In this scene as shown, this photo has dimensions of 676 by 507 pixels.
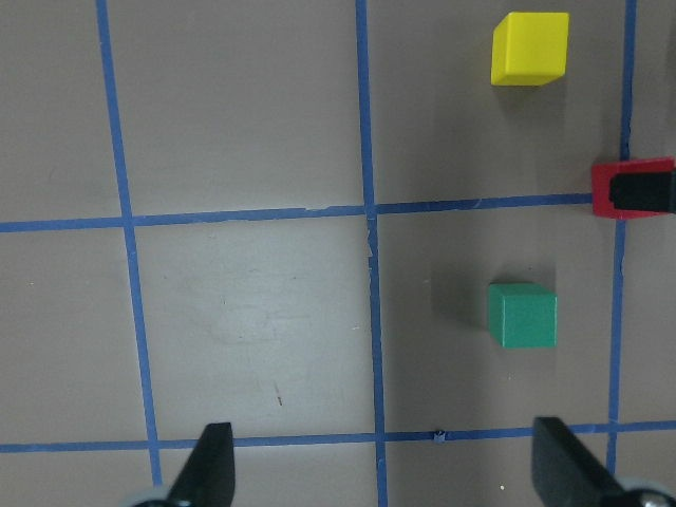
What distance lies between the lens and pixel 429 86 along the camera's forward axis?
459mm

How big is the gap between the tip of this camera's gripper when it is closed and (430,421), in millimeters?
379

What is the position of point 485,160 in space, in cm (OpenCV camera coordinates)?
(13.7, -8.9, 46.8)

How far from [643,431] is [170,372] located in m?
0.50

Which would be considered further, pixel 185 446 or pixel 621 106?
pixel 185 446

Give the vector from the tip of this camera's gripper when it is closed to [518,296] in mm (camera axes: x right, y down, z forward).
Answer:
(147, -19, 282)

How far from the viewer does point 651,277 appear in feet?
1.58

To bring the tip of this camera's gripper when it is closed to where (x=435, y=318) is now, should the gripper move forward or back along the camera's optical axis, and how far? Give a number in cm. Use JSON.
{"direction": "forward", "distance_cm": 33.4}

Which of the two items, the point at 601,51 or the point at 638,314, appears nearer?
the point at 601,51

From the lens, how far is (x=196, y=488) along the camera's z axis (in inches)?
4.42

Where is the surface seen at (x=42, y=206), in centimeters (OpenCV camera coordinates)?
(-29.9, -4.6, 48.5)

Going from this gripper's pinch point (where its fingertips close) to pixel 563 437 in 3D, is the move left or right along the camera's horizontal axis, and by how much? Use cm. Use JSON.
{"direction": "right", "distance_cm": 4.7}

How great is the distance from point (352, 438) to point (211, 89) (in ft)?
1.25

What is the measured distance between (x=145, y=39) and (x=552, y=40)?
1.196 ft

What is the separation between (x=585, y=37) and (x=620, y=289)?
0.800 feet

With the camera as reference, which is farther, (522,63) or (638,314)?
(638,314)

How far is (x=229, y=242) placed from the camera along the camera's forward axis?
487 mm

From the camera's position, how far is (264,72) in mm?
460

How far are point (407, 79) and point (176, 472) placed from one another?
18.59 inches

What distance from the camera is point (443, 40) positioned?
1.484ft

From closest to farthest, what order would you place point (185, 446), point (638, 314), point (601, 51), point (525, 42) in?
point (525, 42) < point (601, 51) < point (638, 314) < point (185, 446)

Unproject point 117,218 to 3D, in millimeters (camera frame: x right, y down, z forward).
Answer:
(-224, -34, 486)

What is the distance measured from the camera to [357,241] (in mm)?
484

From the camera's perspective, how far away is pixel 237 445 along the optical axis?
0.52m

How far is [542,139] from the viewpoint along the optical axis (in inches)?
18.28

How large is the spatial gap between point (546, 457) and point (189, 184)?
1.377 ft

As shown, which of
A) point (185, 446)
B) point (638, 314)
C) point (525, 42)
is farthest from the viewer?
point (185, 446)
